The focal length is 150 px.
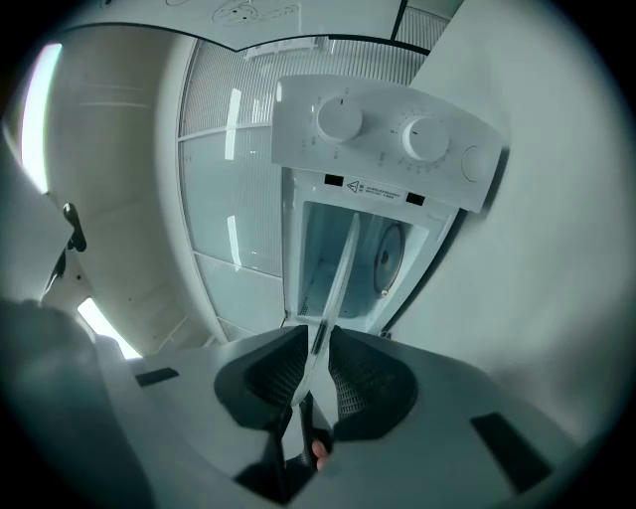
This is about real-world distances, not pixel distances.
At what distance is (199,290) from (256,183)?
1728mm

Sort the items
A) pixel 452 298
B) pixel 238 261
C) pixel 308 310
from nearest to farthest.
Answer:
1. pixel 452 298
2. pixel 308 310
3. pixel 238 261

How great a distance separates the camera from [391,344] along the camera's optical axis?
7.3 cm

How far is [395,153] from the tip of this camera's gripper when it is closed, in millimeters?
160

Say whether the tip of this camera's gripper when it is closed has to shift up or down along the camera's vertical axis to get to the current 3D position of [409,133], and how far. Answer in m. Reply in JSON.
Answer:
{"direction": "up", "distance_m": 0.146}

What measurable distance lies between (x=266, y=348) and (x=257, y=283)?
1.342 metres

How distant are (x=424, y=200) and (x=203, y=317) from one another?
3068 mm

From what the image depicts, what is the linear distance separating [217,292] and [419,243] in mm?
1970

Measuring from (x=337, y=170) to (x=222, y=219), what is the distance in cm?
121.8

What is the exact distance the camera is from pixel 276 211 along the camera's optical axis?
927 mm

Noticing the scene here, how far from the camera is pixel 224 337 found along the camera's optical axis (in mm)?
2219

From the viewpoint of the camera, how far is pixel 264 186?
2.837ft

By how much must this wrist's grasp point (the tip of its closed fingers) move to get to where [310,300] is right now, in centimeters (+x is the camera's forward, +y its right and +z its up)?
(28.8, -1.4, -7.7)

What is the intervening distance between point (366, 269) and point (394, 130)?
455 mm

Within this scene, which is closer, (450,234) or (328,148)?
(328,148)

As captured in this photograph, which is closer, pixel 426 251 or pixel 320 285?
pixel 426 251

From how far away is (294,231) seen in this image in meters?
0.219

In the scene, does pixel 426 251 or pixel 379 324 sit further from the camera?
pixel 379 324

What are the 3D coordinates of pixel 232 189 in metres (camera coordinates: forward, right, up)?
(0.918, -0.600, 0.441)

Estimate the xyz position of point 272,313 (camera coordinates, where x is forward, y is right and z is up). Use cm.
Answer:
(143.6, -46.4, -62.3)

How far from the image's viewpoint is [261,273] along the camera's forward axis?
1.214 meters

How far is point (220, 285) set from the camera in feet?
4.808

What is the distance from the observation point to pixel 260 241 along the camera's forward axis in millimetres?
1065

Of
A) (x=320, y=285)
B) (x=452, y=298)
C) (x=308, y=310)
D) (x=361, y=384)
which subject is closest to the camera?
(x=361, y=384)

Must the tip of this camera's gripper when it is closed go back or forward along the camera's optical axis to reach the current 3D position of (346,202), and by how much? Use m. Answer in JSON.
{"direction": "forward", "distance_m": 0.073}

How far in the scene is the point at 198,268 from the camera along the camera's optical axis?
1.441 m

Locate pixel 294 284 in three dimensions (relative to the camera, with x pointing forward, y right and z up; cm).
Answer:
(28.3, -4.6, -6.2)
